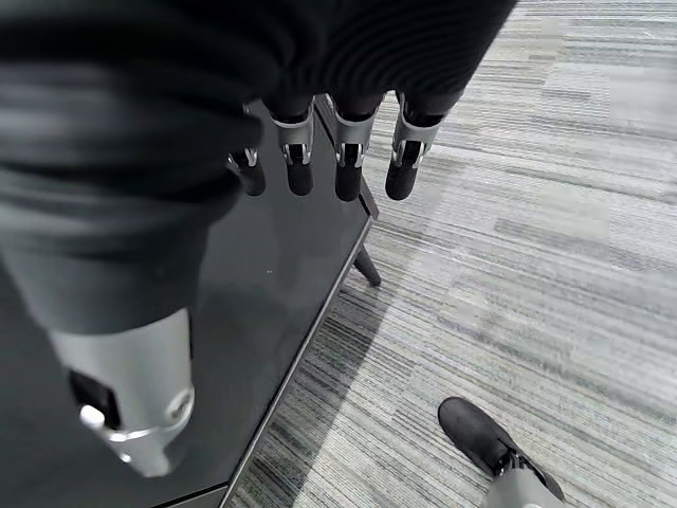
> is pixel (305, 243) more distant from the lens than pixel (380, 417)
No.
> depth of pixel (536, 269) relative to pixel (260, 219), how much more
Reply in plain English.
Measured from the camera, pixel (536, 269) sits behind pixel (260, 219) by 28.2 centimeters.
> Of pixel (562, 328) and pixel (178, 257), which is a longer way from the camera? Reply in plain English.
Comparing how far pixel (562, 328) and pixel (178, 257) are from the camera, the farther is pixel (562, 328).
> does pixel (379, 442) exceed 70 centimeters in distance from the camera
No.
